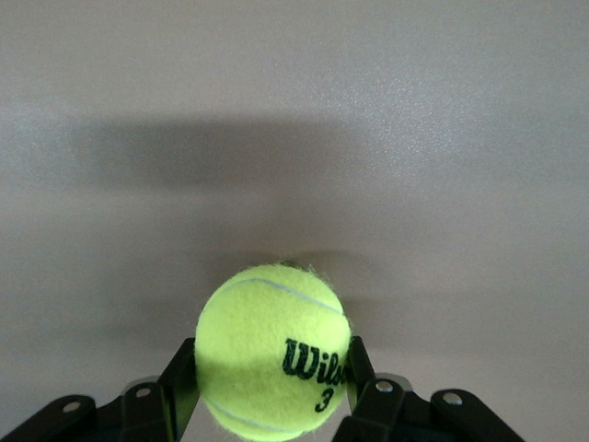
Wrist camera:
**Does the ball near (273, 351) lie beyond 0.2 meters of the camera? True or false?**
false

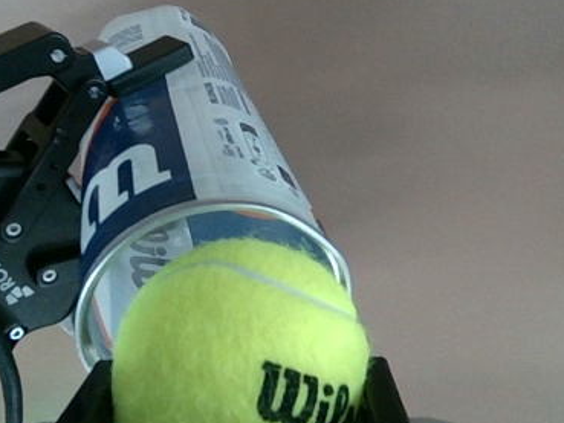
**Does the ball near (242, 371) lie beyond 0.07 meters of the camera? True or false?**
true

